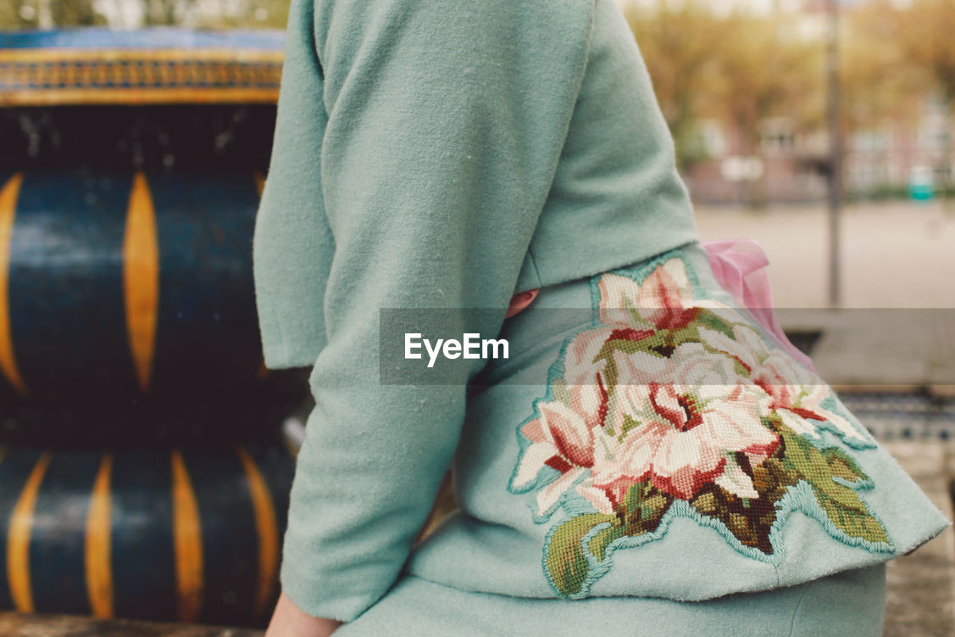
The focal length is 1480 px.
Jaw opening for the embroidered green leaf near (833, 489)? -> 4.2 centimeters
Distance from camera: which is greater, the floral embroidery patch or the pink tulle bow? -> the pink tulle bow
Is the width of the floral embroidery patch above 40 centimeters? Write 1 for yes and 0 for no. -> 0
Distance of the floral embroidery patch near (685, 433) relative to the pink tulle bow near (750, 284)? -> 24.5 centimeters
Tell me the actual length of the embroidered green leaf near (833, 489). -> 11.6 centimeters
